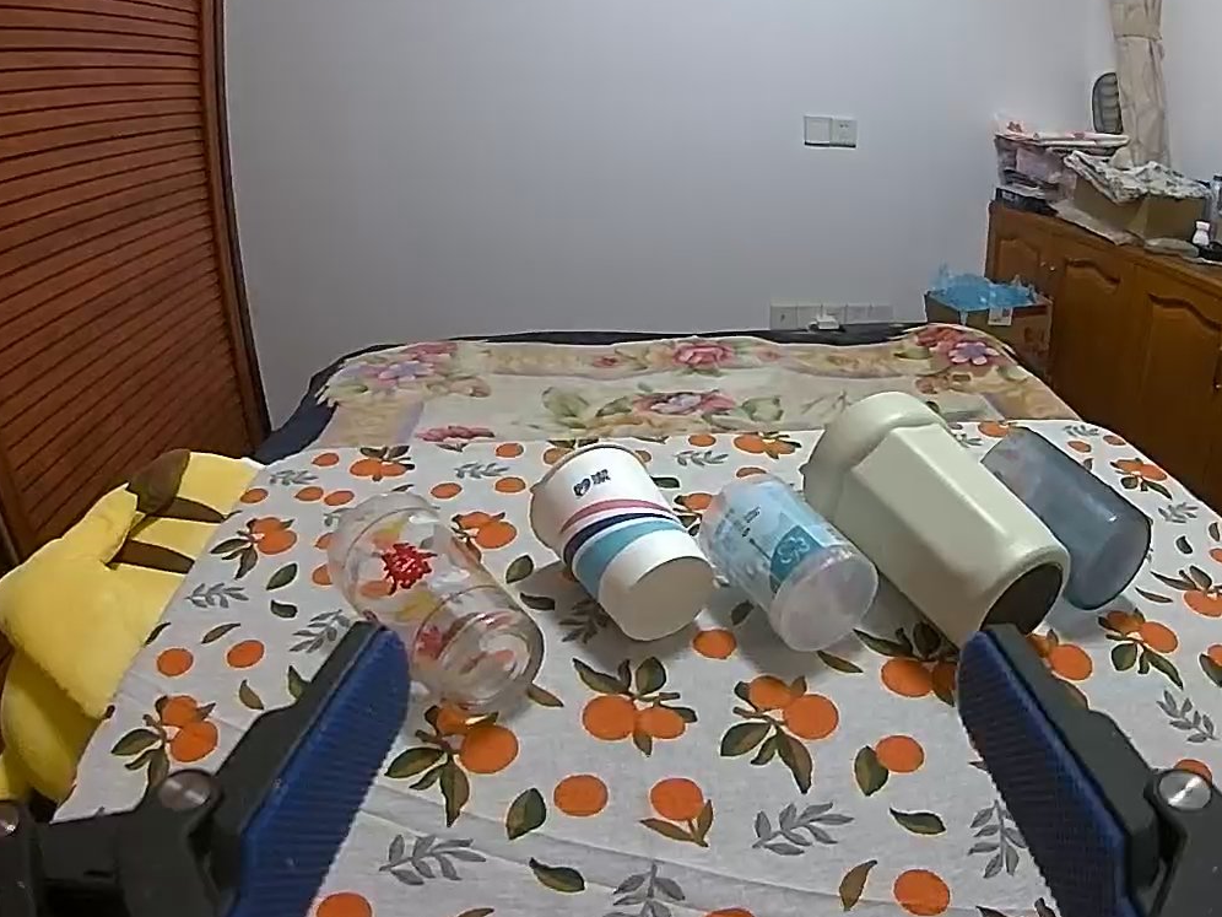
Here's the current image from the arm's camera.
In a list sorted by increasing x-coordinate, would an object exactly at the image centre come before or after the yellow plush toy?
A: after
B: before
A
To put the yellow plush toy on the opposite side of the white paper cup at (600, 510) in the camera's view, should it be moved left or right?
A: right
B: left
A
